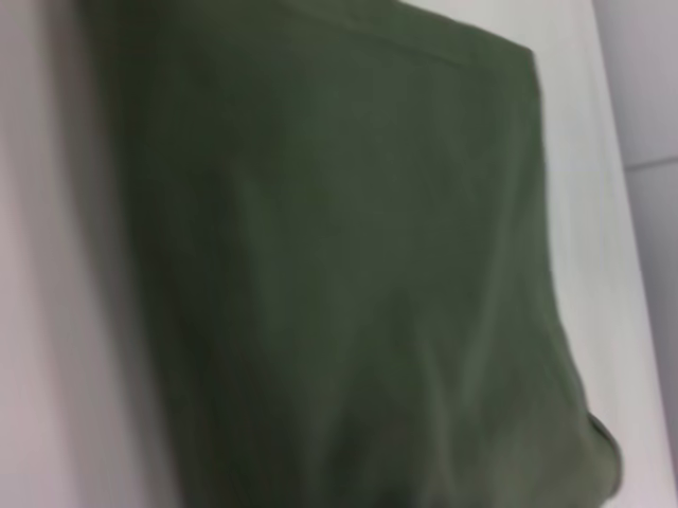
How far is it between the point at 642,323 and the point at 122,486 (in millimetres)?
613

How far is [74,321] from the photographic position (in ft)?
0.47

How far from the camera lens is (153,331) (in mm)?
158

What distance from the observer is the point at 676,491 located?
26.55 inches

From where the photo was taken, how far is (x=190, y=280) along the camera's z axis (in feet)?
0.50

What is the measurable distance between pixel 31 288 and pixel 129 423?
0.04 metres

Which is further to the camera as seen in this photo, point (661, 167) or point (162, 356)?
point (661, 167)

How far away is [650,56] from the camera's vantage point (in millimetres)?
693

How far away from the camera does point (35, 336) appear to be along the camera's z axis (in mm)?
137

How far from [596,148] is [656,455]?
295mm

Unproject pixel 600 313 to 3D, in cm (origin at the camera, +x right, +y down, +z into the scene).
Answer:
(21.3, 4.4, 51.8)

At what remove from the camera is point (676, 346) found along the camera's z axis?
0.70 metres

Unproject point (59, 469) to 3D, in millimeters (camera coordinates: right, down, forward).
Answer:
(-57, 44, 137)

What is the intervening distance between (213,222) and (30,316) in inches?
1.73

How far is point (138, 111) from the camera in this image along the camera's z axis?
15.5cm

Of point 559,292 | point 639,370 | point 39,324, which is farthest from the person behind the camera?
point 639,370

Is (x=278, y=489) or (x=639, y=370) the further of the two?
(x=639, y=370)

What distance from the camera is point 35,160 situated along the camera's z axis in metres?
0.14

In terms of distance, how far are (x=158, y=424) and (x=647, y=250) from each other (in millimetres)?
674

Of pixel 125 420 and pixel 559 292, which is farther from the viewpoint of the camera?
pixel 559 292

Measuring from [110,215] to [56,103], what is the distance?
28 millimetres

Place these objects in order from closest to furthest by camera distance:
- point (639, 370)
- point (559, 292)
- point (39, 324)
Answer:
1. point (39, 324)
2. point (559, 292)
3. point (639, 370)

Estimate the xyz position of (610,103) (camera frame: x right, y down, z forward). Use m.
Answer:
(0.293, -0.163, 0.685)
